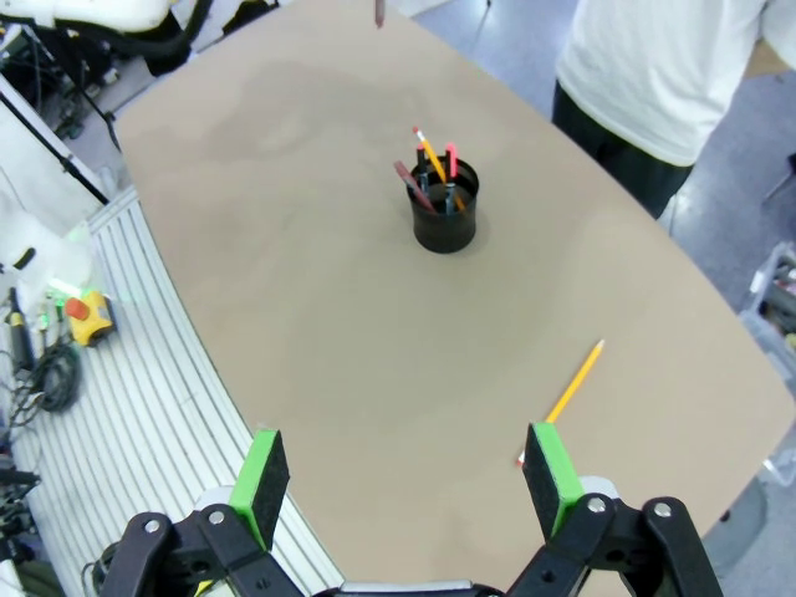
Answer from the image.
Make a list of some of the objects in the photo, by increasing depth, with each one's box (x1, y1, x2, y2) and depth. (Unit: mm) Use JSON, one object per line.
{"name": "red pen", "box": [393, 160, 437, 213], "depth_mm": 494}
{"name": "yellow pencil", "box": [517, 340, 604, 465], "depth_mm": 504}
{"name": "black pen cup", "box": [407, 159, 480, 254], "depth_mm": 528}
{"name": "black coiled cable", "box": [9, 338, 80, 428], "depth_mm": 723}
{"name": "clear plastic bin", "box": [739, 311, 796, 397], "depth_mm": 1197}
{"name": "clear plastic bin", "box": [743, 243, 796, 313], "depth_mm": 1239}

